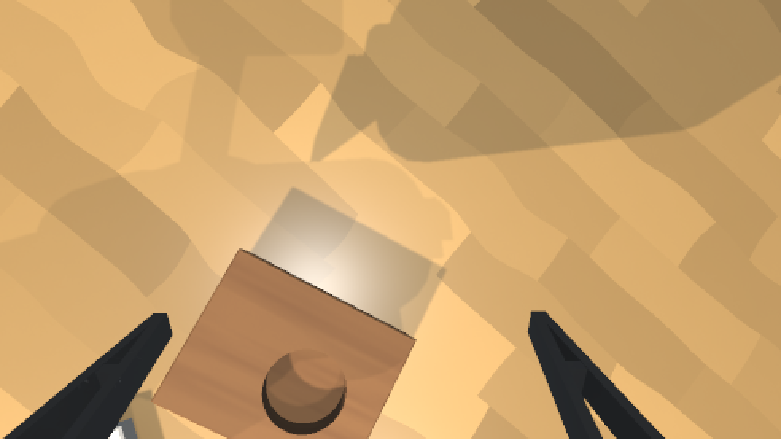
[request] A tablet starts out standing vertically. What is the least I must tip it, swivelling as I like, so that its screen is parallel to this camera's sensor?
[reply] ~79°
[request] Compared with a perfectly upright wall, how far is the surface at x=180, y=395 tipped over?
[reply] ~90°
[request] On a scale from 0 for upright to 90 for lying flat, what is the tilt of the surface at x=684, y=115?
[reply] ~90°
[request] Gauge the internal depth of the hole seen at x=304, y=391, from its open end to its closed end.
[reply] ~1 centimetre
